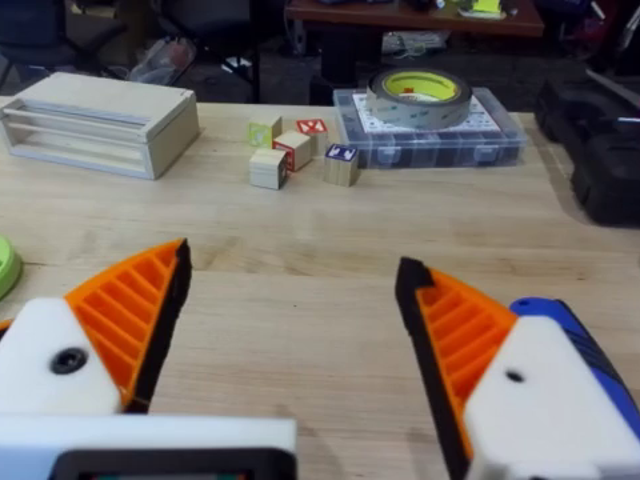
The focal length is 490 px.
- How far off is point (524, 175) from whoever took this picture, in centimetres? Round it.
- The camera is 53 cm from point (524, 175).
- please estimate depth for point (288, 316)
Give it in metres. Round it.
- The camera is 0.37 m from point (288, 316).
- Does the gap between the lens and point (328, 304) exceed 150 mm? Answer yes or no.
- yes
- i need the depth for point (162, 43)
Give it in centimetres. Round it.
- Roughly 275 cm from the viewpoint.
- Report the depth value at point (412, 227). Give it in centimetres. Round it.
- Maybe 46 cm.
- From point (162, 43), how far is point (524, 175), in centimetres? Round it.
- They're about 271 cm apart.
